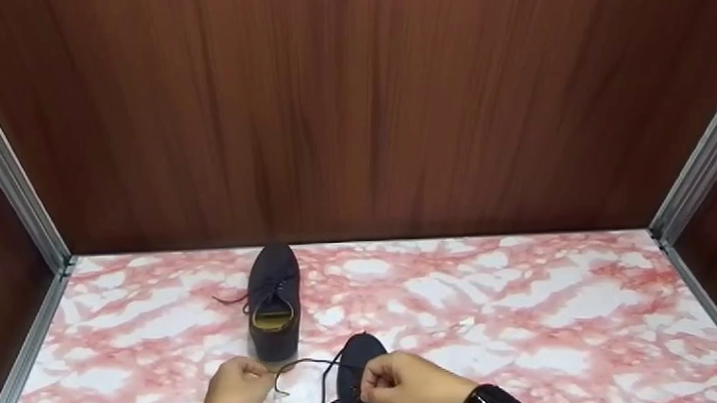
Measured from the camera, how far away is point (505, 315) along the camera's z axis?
2.801 feet

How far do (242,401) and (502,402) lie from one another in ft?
0.994

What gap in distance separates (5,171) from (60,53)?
25.0 cm

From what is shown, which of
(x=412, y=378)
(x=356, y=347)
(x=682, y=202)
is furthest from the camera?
(x=682, y=202)

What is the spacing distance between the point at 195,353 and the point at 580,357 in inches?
23.68

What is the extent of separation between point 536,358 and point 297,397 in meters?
0.373

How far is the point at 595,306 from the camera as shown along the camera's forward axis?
87.2 centimetres

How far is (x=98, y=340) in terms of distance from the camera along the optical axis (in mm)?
780

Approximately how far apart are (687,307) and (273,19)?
80.1cm

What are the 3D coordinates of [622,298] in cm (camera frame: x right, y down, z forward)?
(43.7, 16.4, 88.7)

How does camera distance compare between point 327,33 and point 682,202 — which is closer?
point 327,33

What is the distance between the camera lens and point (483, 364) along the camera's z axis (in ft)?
2.561

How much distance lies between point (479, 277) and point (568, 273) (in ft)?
0.503

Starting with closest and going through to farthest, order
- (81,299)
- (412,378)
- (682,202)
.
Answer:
(412,378) < (81,299) < (682,202)

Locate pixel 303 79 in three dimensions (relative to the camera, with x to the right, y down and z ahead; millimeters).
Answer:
(-86, -189, 784)

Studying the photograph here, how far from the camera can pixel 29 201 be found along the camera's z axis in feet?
2.753

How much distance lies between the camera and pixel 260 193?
911 mm

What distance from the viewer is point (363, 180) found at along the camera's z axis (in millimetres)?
918

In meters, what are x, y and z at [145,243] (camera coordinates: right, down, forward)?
(-0.430, 0.084, 0.955)

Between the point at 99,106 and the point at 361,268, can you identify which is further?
the point at 361,268

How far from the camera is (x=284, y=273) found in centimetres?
80.2

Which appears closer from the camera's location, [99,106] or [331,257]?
[99,106]

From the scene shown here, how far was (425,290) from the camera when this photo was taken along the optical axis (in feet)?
2.914
